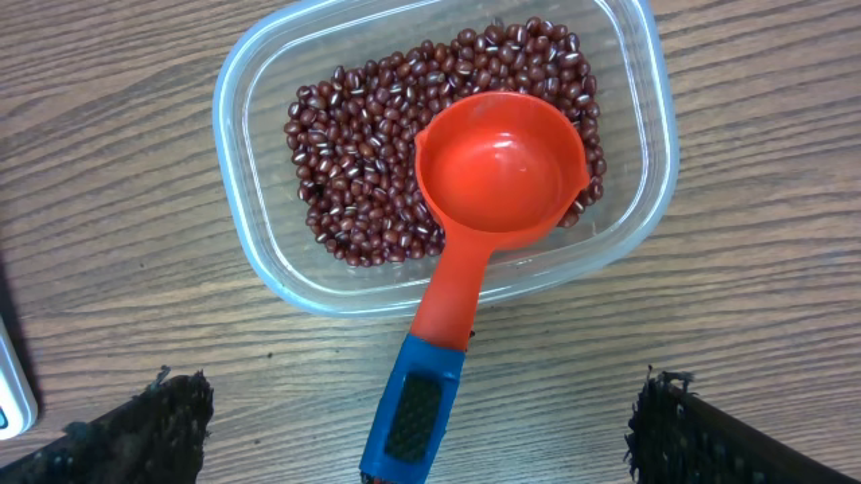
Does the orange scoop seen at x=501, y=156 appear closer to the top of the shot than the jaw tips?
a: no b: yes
b
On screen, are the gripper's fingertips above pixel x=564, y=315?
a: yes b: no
b
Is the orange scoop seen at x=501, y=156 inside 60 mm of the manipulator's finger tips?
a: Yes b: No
b
